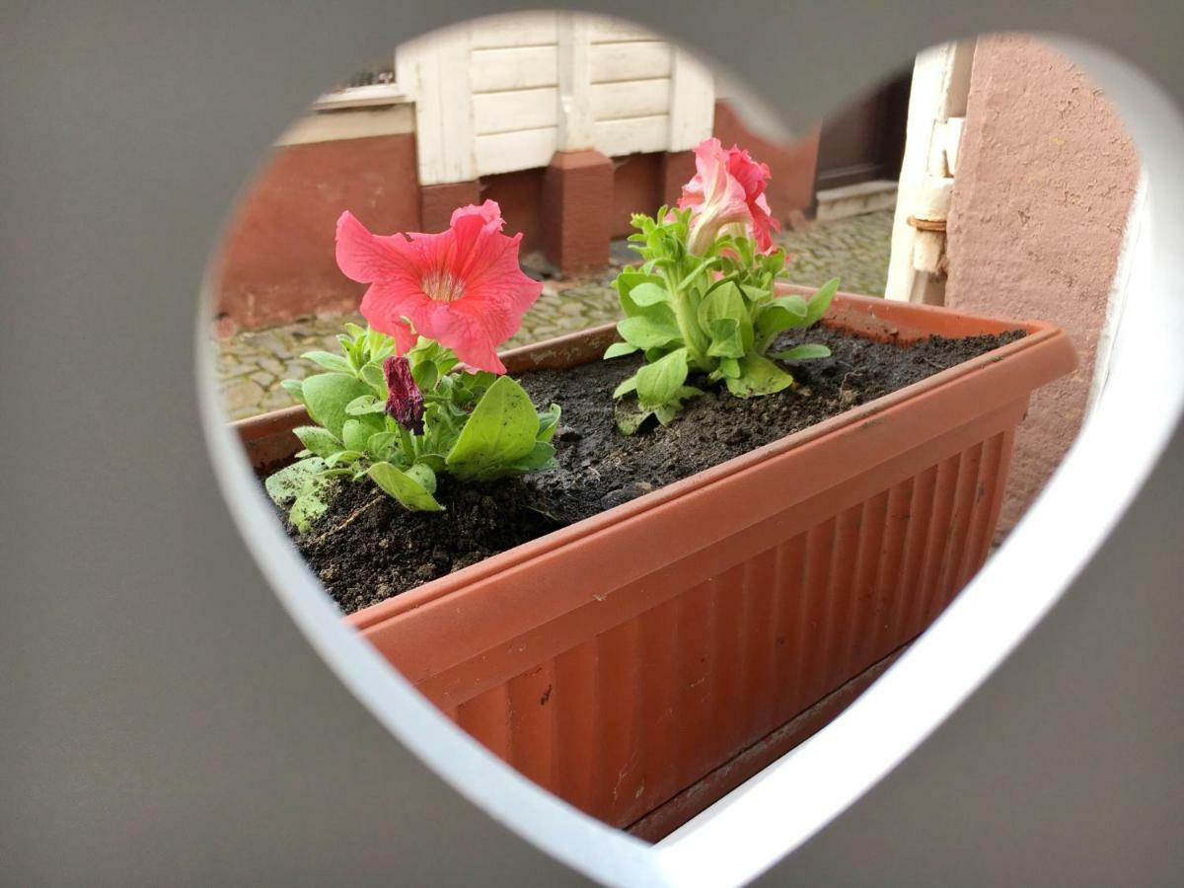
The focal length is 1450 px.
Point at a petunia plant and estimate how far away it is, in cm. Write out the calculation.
Position in the image: (420, 371)
Edge pixels: (304, 529), (496, 205)
Size in pixels = √((496 - 304)² + (529 - 205)²) = 377 px
True size ≈ 17.7 cm
Distance = focal length × true size / size in pixels = 1450 × 17.7 / 377 = 68.1 cm
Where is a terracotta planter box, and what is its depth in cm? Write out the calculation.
Position in the image: (716, 585)
Edge pixels: (450, 715), (1072, 366)
Size in pixels = √((1072 - 450)² + (715 - 366)²) = 713 px
True size ≈ 36.5 cm
Distance = focal length × true size / size in pixels = 1450 × 36.5 / 713 = 74.2 cm
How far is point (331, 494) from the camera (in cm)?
70.6
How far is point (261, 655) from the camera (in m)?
0.478
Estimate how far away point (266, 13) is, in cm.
42.4
